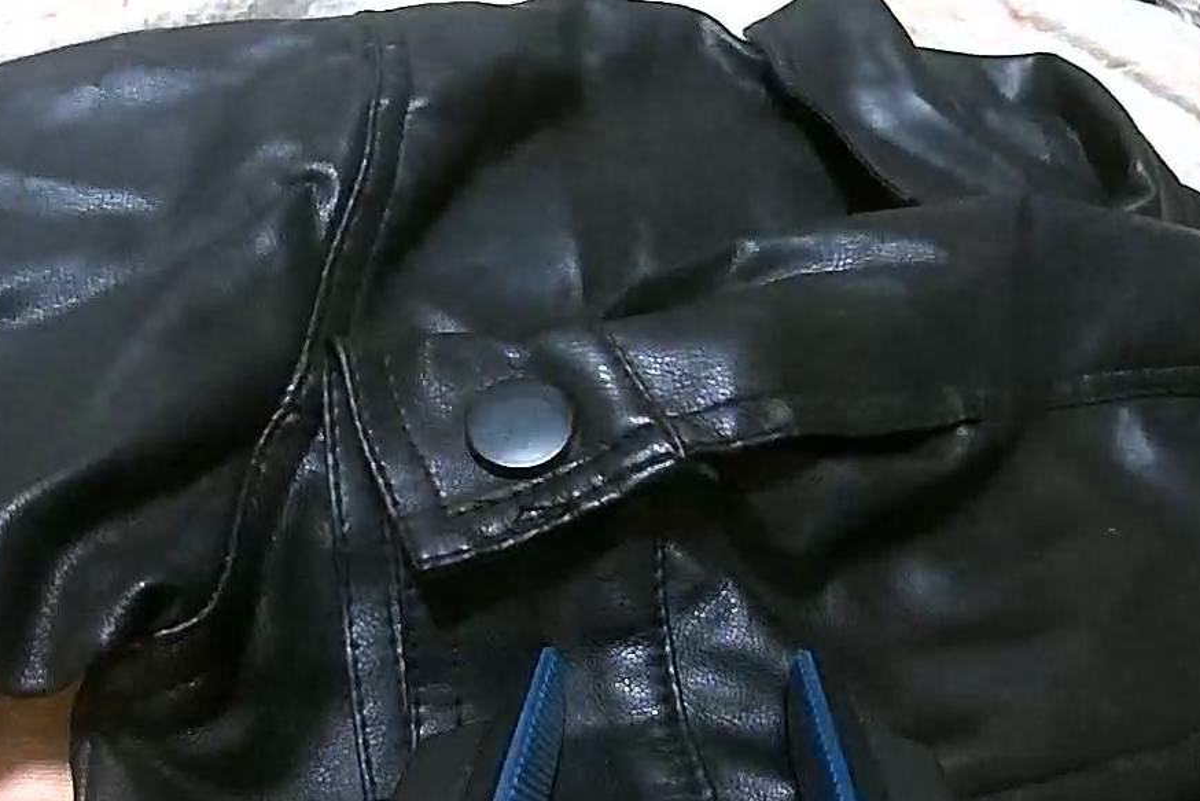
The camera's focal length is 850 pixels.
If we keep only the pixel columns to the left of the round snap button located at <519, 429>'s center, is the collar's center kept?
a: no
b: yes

a

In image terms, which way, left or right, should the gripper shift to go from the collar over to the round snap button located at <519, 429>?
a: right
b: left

b

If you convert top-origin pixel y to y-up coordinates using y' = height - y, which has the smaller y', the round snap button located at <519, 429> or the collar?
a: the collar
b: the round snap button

b

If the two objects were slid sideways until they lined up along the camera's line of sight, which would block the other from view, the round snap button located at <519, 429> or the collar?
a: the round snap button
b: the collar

a

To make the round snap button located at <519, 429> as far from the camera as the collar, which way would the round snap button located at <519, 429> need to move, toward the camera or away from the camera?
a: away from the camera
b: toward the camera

a

